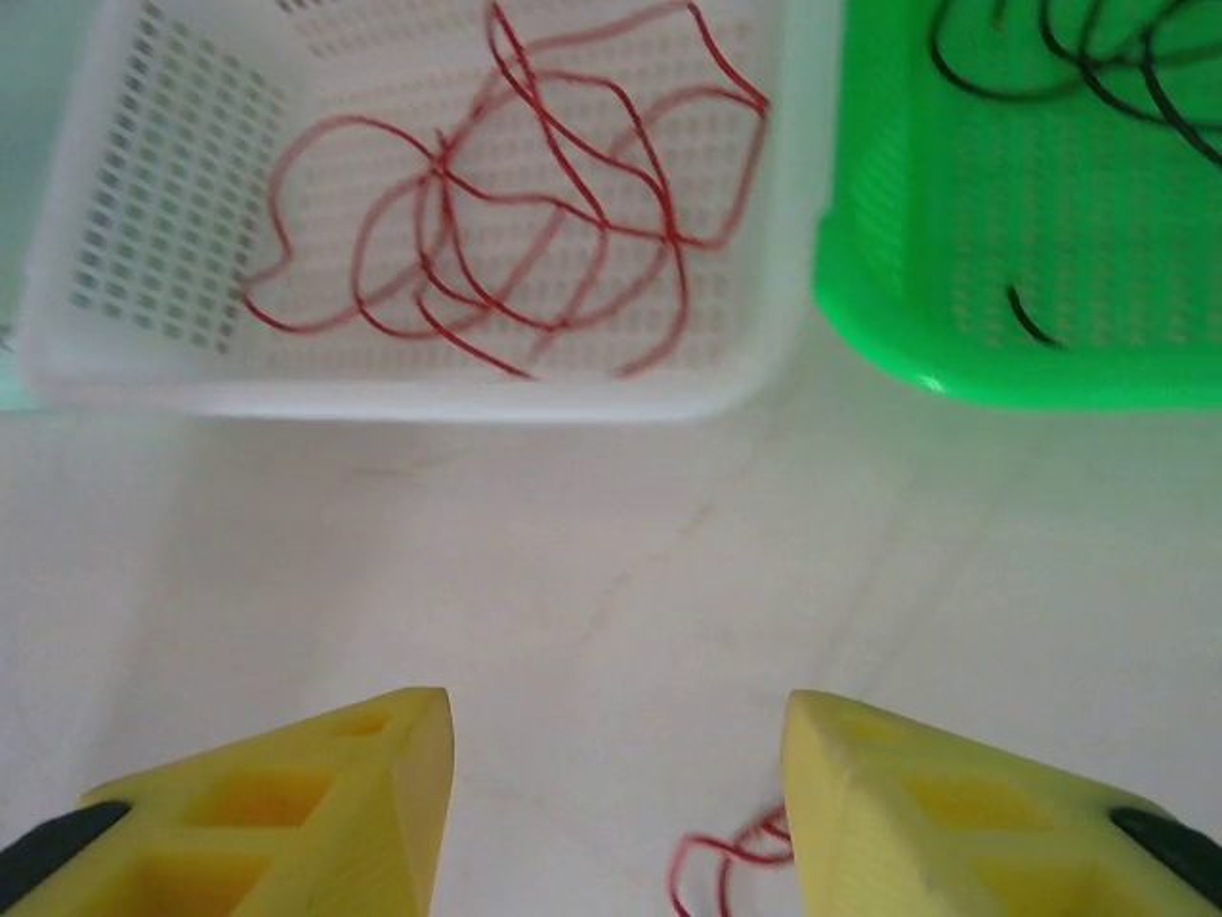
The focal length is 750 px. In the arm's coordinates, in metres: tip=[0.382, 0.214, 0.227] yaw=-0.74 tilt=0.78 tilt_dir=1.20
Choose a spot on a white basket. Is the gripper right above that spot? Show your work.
White basket: at (193, 94)
Where the gripper would land: (803, 675)
Offset right in the picture ≈ -0.287 m
Offset up in the picture ≈ 0.289 m
Picture right, in the arm's axes = (cos(yaw), sin(yaw)) = (cos(-0.74), sin(-0.74)) = (0.738, -0.674)
Picture up, in the arm's axes = (-sin(yaw), cos(yaw)) = (0.674, 0.738)
Move = offset right · picture right + offset up · picture up = -0.287 · (0.738, -0.674) + 0.289 · (0.674, 0.738) = (-0.017, 0.407) m
Goal = tip + move = (0.382, 0.214) + (-0.017, 0.407) = (0.365, 0.621) m
Length of the move = √((-0.017)² + 0.407²) = 0.407 m
Lined up (within 0.02 m)? 0.407 ≥ 0.02, so no
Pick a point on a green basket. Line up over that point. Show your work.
Green basket: at (1062, 205)
Where the gripper would land: (803, 675)
Offset right in the picture ≈ 0.108 m
Offset up in the picture ≈ 0.173 m
Picture right, in the arm's axes = (cos(yaw), sin(yaw)) = (cos(-0.74), sin(-0.74)) = (0.738, -0.674)
Picture up, in the arm's axes = (-sin(yaw), cos(yaw)) = (0.674, 0.738)
Move = offset right · picture right + offset up · picture up = 0.108 · (0.738, -0.674) + 0.173 · (0.674, 0.738) = (0.196, 0.055) m
Goal = tip + move = (0.382, 0.214) + (0.196, 0.055) = (0.578, 0.269) m
Length of the move = √(0.196² + 0.055²) = 0.204 m
Already lined up (within 0.02 m)? 0.204 ≥ 0.02, so no
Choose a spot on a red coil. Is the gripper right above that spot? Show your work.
Red coil: at (516, 81)
Where the gripper would land: (803, 675)
Offset right in the picture ≈ -0.125 m
Offset up in the picture ≈ 0.292 m
Picture right, in the arm's axes = (cos(yaw), sin(yaw)) = (cos(-0.74), sin(-0.74)) = (0.738, -0.674)
Picture up, in the arm's axes = (-sin(yaw), cos(yaw)) = (0.674, 0.738)
Move = offset right · picture right + offset up · picture up = -0.125 · (0.738, -0.674) + 0.292 · (0.674, 0.738) = (0.105, 0.300) m
Goal = tip + move = (0.382, 0.214) + (0.105, 0.300) = (0.487, 0.514) m
Length of the move = √(0.105² + 0.300²) = 0.318 m
Lined up (within 0.02 m)? 0.318 ≥ 0.02, so no
